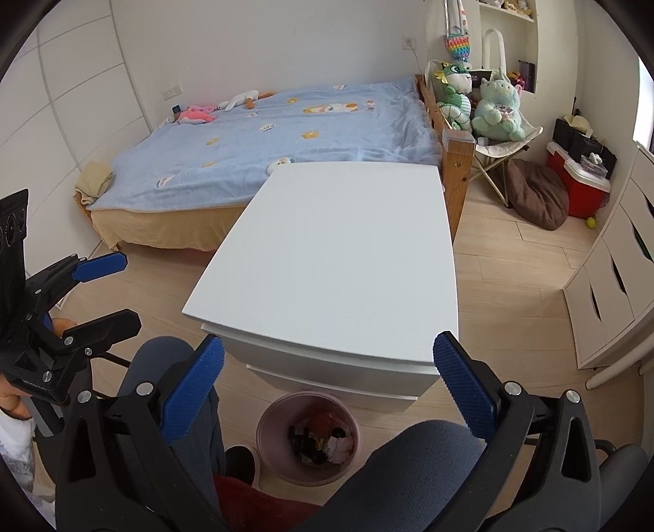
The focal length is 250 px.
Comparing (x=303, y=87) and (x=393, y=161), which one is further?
(x=303, y=87)

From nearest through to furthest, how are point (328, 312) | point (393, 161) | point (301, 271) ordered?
1. point (328, 312)
2. point (301, 271)
3. point (393, 161)

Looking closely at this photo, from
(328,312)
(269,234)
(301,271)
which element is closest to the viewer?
(328,312)

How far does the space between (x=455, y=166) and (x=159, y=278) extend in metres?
1.301

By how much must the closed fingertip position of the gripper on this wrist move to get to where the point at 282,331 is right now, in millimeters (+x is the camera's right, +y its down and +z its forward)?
(-50, 36, 138)

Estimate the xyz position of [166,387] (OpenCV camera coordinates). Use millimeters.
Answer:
(-55, 42, 65)

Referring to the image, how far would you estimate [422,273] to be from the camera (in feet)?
0.944

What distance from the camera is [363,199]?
399 mm

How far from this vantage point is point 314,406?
543 millimetres

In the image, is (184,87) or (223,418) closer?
(223,418)

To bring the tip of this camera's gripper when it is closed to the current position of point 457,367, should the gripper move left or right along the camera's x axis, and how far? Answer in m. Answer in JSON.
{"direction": "right", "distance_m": 0.050}

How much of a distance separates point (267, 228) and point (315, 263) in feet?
0.381

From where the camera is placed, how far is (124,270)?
1164 millimetres

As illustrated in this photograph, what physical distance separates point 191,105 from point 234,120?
80.7 centimetres

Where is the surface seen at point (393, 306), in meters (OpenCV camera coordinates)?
(0.073, 0.045, 0.267)

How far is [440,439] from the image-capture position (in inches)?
7.04

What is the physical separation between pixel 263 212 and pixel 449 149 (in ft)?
1.242

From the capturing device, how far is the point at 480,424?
0.060 m

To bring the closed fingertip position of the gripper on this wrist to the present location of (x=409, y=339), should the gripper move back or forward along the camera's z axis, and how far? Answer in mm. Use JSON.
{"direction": "forward", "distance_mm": 110}

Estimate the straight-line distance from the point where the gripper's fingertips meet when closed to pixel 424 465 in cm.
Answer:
16.4

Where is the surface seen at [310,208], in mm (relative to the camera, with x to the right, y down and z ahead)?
(-27, -92, 402)

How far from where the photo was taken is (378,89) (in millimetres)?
1135

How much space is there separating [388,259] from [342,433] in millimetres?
498

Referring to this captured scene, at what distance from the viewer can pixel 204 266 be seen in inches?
41.74

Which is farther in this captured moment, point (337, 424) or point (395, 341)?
point (337, 424)

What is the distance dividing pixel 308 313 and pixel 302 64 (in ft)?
5.327

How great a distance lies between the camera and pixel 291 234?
369 millimetres
